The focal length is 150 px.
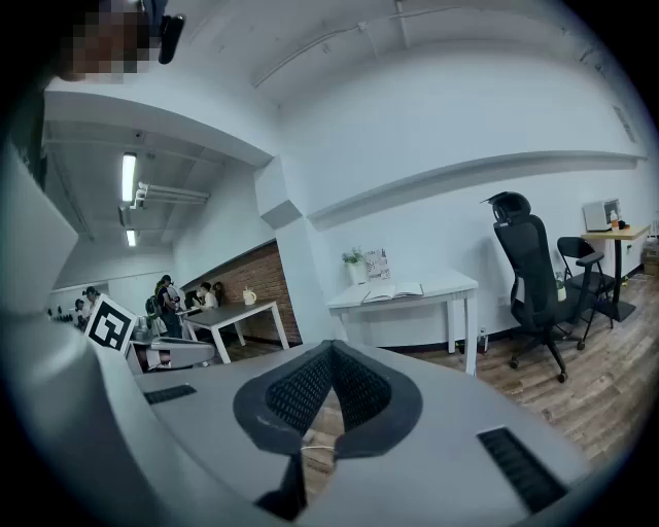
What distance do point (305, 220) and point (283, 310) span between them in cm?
119.0

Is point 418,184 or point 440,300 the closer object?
point 440,300

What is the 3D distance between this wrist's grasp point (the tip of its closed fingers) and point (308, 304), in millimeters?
1421

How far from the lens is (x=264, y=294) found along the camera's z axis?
206.7cm

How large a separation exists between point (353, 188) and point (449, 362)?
5.302 ft

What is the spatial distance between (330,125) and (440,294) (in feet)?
5.456

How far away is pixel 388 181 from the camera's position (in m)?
1.059

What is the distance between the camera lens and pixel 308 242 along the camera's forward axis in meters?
1.392

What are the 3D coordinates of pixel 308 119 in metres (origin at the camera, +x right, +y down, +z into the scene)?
(-0.244, -1.522, 1.285)

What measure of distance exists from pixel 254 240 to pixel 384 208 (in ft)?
5.093

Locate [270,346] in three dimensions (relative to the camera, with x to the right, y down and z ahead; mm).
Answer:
(-921, 1240, 2098)

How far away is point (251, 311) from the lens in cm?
141.4

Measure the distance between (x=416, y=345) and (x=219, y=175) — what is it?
372.4 cm

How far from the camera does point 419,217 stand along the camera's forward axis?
1.122 metres

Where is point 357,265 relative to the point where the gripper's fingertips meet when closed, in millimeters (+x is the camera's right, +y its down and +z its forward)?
(236, -44, 1234)

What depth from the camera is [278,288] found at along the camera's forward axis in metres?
1.917

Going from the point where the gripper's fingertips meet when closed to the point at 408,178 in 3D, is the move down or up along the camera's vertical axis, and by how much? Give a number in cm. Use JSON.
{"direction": "up", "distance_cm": 70.3}

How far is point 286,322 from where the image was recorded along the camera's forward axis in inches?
76.01

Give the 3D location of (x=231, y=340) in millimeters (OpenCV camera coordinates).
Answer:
(-1944, 1478, 2539)

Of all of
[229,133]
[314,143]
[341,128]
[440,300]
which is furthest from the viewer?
[314,143]

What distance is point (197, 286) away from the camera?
10.806 ft

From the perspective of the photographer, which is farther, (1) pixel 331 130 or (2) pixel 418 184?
(1) pixel 331 130

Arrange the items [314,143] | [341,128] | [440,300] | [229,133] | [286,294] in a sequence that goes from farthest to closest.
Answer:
[286,294], [314,143], [341,128], [229,133], [440,300]

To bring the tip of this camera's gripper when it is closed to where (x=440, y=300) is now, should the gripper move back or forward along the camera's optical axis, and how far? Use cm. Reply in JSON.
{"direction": "forward", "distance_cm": 53.1}

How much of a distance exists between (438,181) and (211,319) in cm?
241.8

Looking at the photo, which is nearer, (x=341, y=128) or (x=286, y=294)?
(x=341, y=128)

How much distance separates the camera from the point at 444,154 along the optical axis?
0.847 metres
